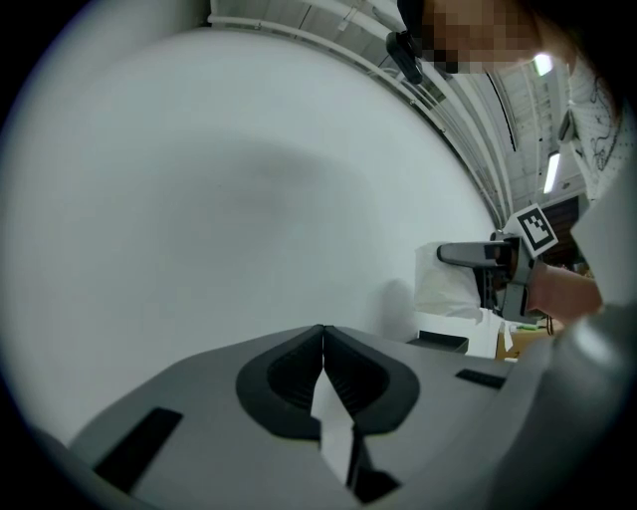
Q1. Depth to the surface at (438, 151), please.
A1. 45.7 cm.

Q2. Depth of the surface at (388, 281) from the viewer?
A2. 21.9 cm.

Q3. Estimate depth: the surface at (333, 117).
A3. 25.8 cm.

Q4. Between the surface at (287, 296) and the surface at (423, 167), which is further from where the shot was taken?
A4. The surface at (423, 167).

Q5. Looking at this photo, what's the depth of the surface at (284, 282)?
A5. 15.5 cm.

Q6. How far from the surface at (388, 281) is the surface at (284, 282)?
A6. 15.8 cm.

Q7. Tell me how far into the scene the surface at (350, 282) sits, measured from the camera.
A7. 19.1 cm.

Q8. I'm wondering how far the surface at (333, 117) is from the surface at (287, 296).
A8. 36.2 cm.

